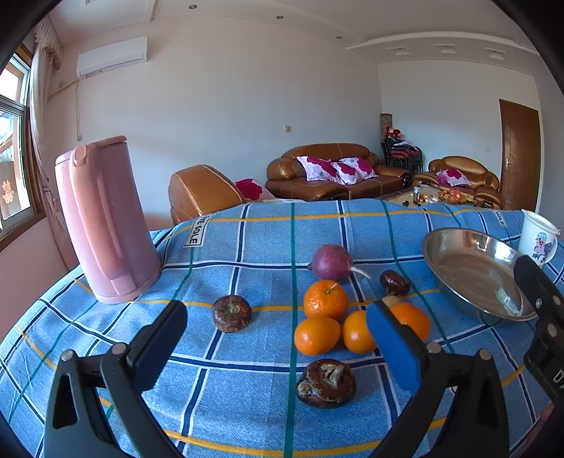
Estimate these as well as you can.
1. Which is closer to where the photo was taken from, the blue checked tablecloth at (247, 247) or the tall pink kettle at (106, 222)?
A. the blue checked tablecloth
B. the tall pink kettle
B. the tall pink kettle
2. Say the depth of the point at (418, 248).
A. 29.2 centimeters
B. 104.3 centimeters
C. 55.2 centimeters
A. 29.2 centimeters
3. does the purple round fruit at (331, 262) sit further than 40 centimeters away from the lens
A. Yes
B. No
B. No
